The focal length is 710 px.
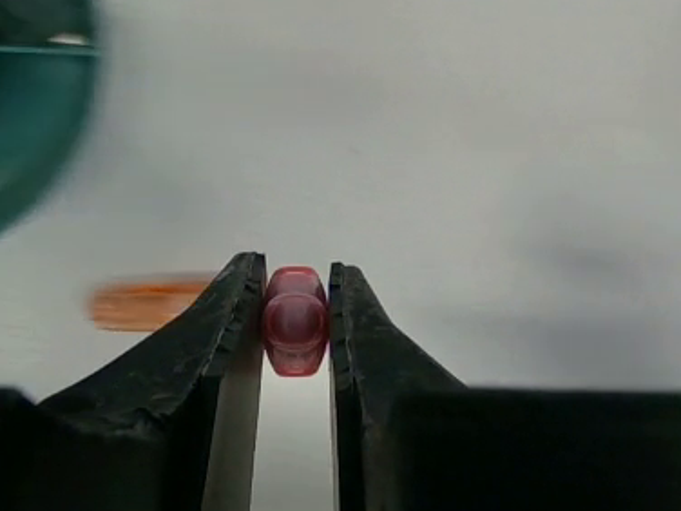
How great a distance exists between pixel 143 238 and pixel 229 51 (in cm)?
10.3

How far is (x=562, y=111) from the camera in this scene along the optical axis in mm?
442

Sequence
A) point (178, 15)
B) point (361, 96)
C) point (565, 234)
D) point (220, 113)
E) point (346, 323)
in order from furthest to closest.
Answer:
point (565, 234)
point (361, 96)
point (220, 113)
point (178, 15)
point (346, 323)

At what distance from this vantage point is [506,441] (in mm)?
34

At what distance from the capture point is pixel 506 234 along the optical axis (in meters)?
0.451

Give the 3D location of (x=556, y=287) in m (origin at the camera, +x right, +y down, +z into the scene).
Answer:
(0.144, 0.020, 0.480)

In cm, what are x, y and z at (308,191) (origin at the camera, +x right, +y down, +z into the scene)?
(-1.7, -3.5, 38.7)

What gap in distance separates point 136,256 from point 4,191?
90mm

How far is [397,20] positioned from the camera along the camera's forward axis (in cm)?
38.0

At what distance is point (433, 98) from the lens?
1.320 ft

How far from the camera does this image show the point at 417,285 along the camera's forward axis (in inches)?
17.08

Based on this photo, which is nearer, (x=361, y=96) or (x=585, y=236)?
(x=361, y=96)

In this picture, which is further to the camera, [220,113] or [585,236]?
[585,236]

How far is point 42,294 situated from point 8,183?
76 millimetres

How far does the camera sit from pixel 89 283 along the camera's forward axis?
1.158 feet

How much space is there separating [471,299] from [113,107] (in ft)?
0.808

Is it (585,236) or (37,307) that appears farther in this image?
(585,236)

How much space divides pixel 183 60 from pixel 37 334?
153mm

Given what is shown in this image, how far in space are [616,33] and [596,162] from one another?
0.083 meters

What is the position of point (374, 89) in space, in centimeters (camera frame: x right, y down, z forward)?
(1.8, -9.1, 38.5)

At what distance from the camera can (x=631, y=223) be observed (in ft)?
1.614

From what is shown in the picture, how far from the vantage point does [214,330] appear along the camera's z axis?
0.102 metres

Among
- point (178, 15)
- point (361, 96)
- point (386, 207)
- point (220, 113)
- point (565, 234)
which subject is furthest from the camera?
point (565, 234)
